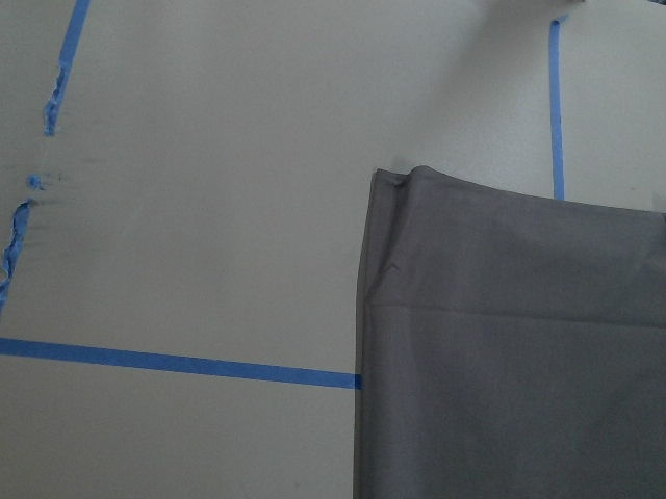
Guess how far the surface at [162, 85] is from the lens. Measure in metres.
0.363 meters

Tell me how far into the scene the surface at [279, 343] sits, measured from the camera. Measure in metres.
0.331 meters

Can you measure the surface at [67, 186] to the surface at [401, 452] (metres)?
0.290 meters

distance from camera to the surface at [302, 451] (metres)?
0.316 meters

Is distance camera to the surface at [401, 452] smaller than 0.15 meters? Write 1 for yes and 0 for no.
0

